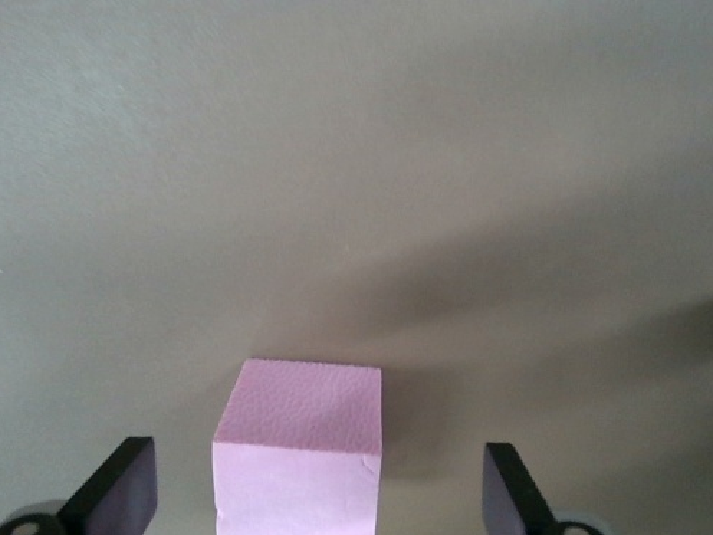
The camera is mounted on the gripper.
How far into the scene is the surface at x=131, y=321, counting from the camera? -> 24.4 cm
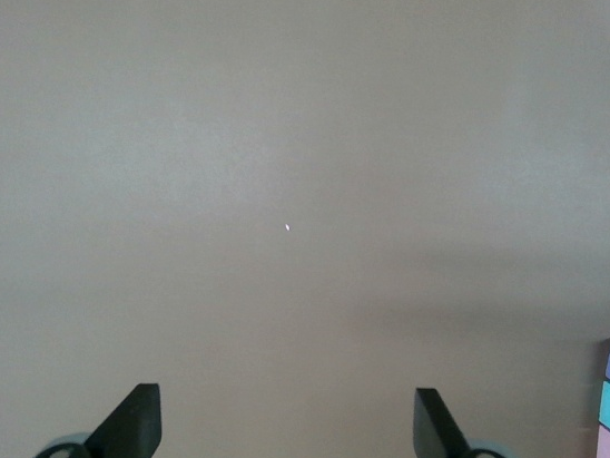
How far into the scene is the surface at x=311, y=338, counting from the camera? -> 61.7 cm
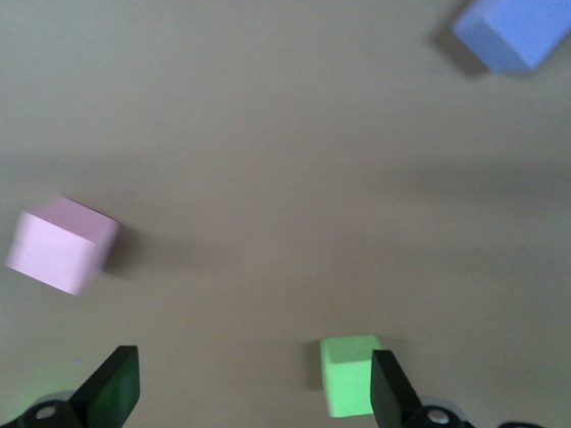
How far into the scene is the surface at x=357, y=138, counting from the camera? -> 38.3 cm
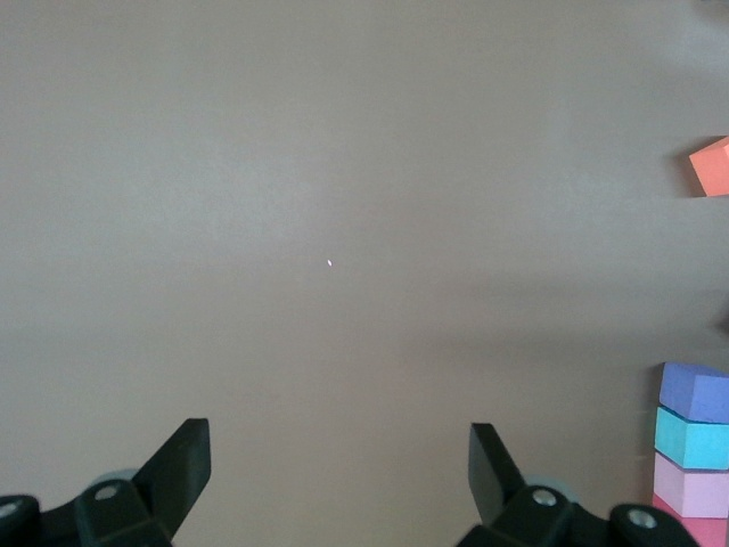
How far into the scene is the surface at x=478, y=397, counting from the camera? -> 62.8 cm
